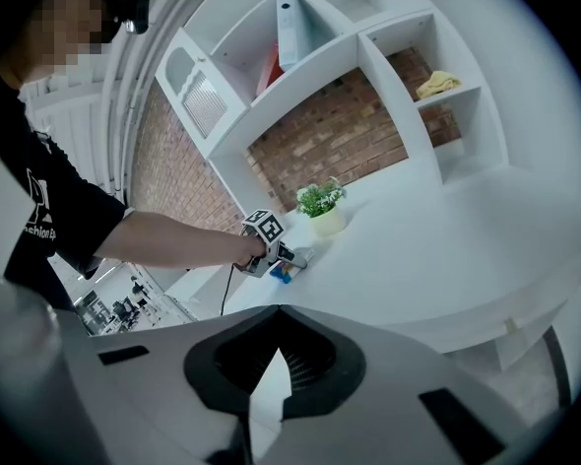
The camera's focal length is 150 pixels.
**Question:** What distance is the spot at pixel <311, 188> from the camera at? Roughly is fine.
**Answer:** ~49 centimeters

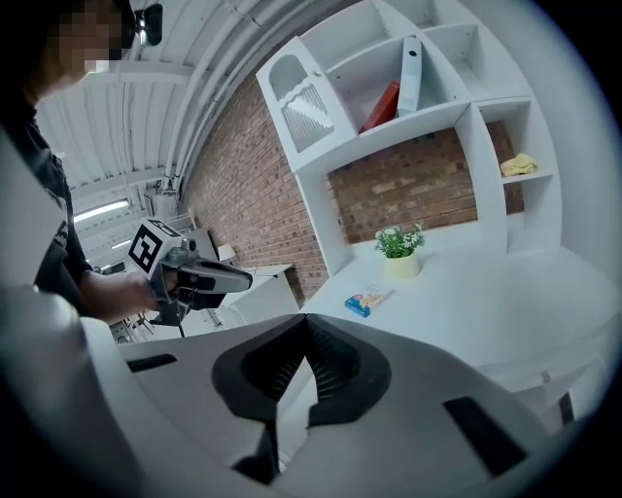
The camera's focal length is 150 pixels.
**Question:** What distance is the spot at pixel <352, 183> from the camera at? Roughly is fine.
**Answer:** ~77 centimeters

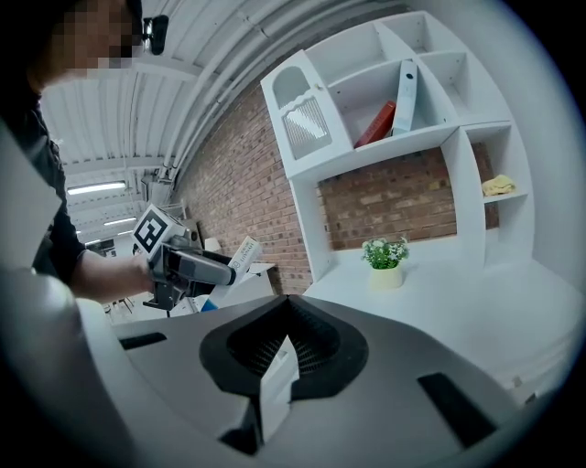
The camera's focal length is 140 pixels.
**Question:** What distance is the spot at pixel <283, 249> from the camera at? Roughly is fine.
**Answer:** ~113 centimeters

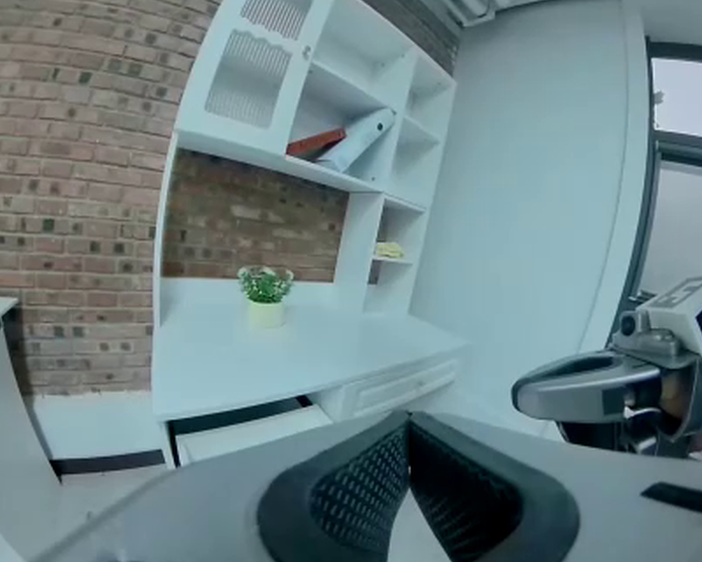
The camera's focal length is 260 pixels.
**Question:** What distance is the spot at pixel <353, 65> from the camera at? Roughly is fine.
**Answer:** ~98 centimeters

